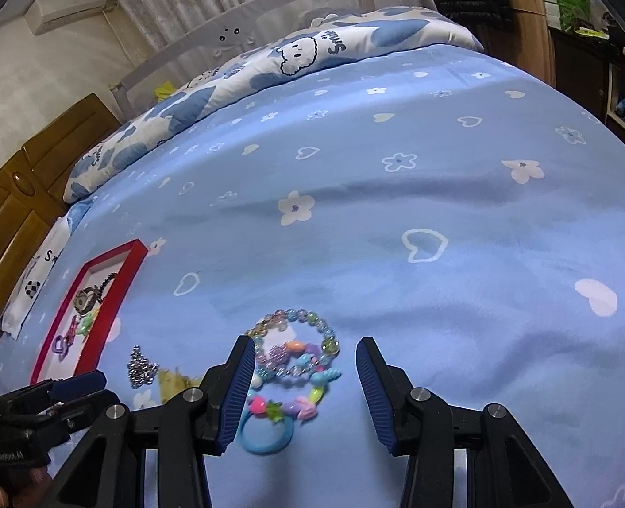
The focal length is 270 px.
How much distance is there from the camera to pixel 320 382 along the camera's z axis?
0.15m

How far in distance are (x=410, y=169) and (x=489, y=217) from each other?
0.368 ft

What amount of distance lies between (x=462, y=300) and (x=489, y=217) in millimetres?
87

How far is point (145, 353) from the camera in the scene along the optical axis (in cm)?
23.3

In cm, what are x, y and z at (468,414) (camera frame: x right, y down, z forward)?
(5.2, 5.1, 6.6)

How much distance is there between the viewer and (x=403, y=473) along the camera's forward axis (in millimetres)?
102

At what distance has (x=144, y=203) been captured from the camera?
542 mm

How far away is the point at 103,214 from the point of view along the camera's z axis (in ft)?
2.24

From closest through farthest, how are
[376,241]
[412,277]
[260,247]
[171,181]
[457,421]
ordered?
[457,421] → [412,277] → [376,241] → [260,247] → [171,181]

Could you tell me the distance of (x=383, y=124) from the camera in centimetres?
37.4

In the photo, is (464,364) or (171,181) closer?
(464,364)

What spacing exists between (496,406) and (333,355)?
115mm

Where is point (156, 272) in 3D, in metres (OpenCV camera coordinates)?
(-0.215, 0.022, 0.331)

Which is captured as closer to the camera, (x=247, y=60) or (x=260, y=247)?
(x=260, y=247)

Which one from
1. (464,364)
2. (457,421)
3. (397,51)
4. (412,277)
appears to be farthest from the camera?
(397,51)

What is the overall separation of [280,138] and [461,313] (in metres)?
0.42

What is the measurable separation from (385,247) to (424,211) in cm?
5.4

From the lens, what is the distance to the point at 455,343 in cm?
13.9

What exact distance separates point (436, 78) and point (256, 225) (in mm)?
508

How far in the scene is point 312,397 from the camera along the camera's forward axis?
0.492 feet

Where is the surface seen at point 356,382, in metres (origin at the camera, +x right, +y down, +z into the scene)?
(0.027, 0.076, 0.149)

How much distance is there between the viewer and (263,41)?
1.18 m

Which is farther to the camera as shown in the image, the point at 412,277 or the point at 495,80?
the point at 495,80
